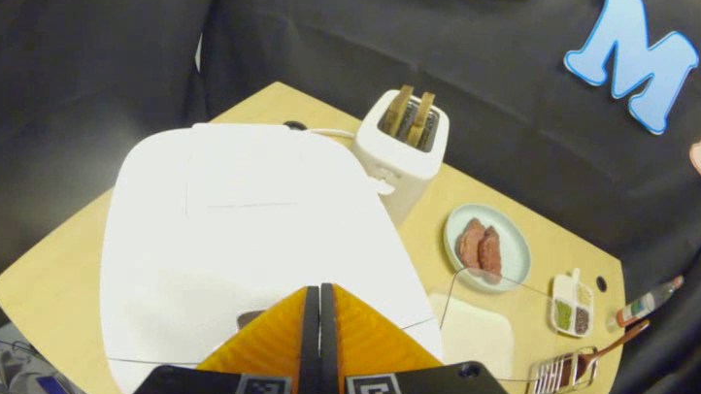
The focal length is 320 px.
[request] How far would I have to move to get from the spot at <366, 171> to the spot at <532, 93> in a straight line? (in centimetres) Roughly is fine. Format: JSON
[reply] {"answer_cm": 46}
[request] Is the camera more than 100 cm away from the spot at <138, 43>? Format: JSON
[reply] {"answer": false}
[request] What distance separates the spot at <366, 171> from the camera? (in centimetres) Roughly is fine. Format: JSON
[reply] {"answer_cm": 46}
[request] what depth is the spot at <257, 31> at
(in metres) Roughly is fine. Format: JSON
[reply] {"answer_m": 0.73}
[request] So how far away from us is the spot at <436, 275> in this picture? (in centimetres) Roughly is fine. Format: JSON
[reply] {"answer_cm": 53}
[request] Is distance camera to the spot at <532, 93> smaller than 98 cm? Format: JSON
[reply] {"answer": true}
